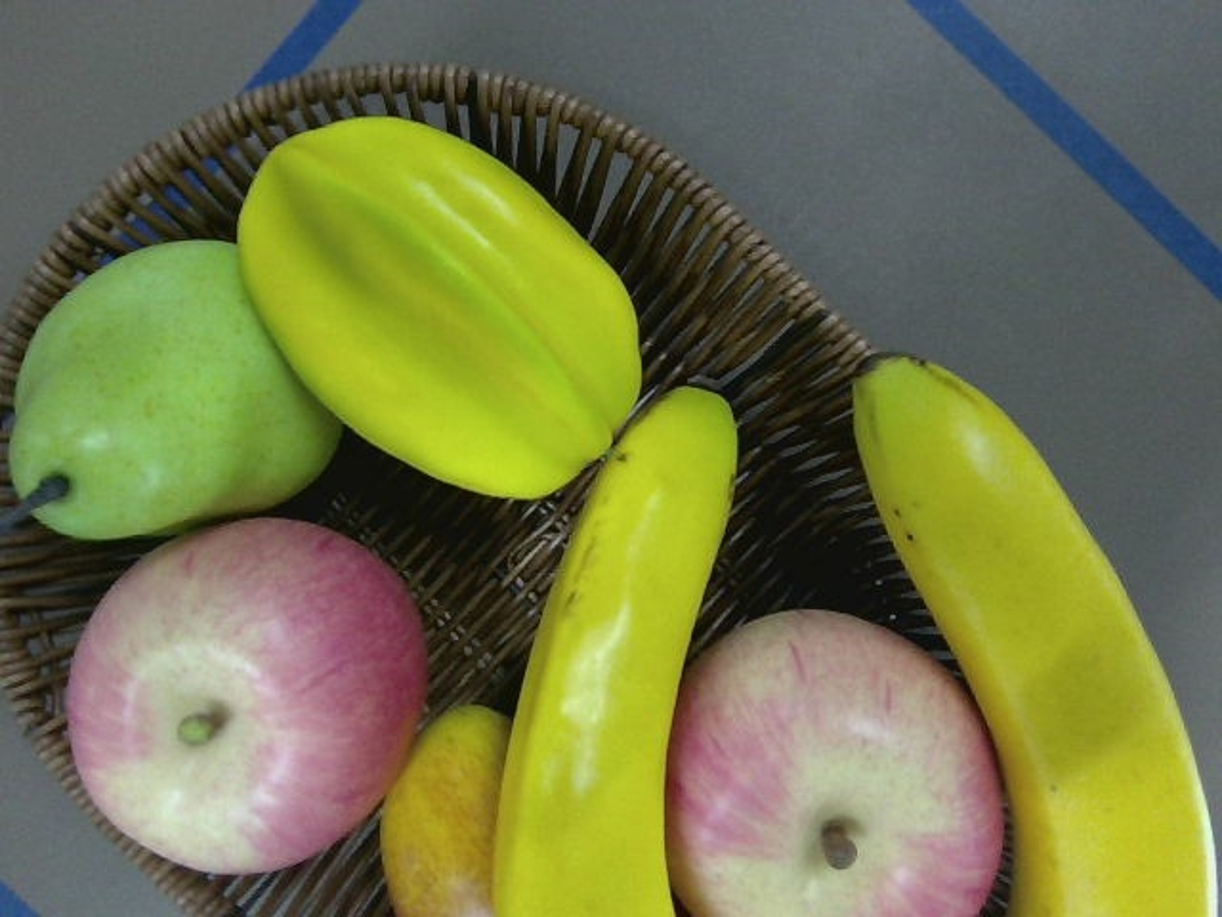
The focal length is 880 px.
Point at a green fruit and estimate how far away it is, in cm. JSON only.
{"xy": [159, 400], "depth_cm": 18.0}
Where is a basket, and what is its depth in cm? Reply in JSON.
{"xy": [732, 319], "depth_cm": 23.1}
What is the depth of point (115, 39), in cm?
26.0
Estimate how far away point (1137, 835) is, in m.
0.179
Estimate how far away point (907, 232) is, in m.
0.254
